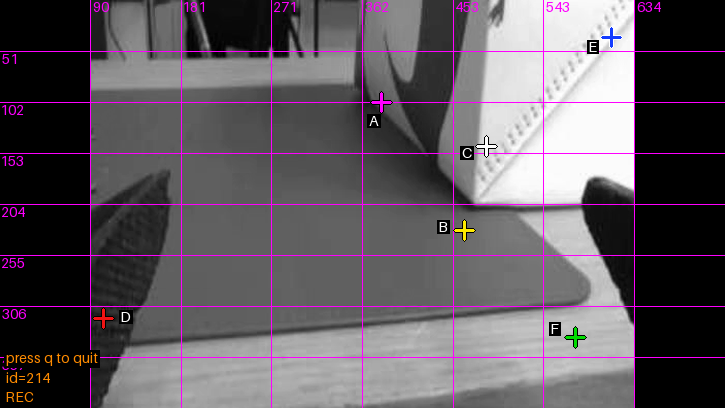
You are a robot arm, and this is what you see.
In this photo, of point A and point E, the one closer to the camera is point E.
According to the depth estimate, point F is 6.1 in from the camera.
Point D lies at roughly 3.3 in from the camera.
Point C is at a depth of 8.8 in.
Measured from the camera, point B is 8.4 in away.
